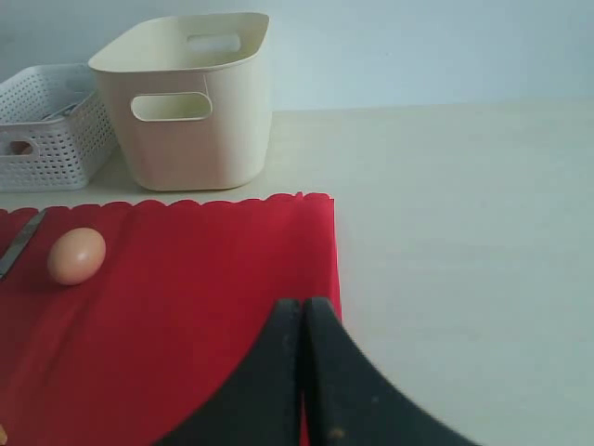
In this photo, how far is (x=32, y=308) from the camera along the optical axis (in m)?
0.380

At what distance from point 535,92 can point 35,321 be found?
0.677m

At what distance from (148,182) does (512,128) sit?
0.466m

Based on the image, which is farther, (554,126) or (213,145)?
(554,126)

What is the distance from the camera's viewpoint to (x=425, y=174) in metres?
0.526

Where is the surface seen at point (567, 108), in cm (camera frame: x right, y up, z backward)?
(38.2, 13.5, -64.8)

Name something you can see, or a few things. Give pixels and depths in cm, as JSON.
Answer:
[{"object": "cloth", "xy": [251, 279], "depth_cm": 38.8}]

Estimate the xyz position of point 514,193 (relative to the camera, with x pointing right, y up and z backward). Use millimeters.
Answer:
(230, 12, -483)

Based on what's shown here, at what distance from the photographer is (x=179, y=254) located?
1.385 feet

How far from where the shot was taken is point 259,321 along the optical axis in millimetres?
349

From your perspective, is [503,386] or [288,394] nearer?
[288,394]

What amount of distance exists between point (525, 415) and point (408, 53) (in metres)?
0.496

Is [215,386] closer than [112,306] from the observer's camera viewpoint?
Yes

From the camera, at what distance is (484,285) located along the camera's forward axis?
376mm

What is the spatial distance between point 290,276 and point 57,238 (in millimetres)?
243

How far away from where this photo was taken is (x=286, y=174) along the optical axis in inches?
21.40

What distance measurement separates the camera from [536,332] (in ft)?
1.102

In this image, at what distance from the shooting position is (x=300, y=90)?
684mm
